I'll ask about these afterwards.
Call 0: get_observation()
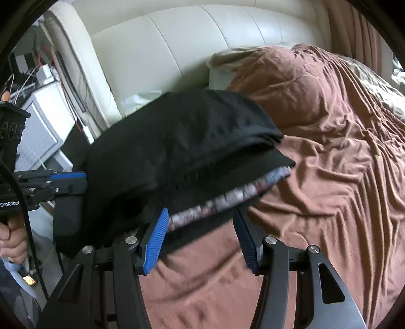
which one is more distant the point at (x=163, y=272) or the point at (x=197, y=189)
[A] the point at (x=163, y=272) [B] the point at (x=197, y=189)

A

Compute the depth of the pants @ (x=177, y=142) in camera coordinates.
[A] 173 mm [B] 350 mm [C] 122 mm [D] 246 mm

A

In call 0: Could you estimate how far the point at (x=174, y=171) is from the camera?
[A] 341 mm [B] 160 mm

B

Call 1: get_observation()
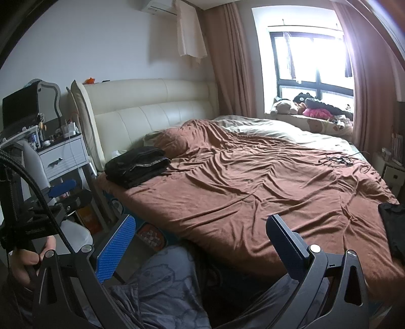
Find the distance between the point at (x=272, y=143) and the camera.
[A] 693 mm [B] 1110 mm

B

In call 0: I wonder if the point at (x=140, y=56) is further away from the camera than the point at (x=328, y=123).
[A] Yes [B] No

A

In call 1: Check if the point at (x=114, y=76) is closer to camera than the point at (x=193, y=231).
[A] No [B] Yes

A

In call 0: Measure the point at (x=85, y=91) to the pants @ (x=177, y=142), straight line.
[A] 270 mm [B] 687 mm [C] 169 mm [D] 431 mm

D

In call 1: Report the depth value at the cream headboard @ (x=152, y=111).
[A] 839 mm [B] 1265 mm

B

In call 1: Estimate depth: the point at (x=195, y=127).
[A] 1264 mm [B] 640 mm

A

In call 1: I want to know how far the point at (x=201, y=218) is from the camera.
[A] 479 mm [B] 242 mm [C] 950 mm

A

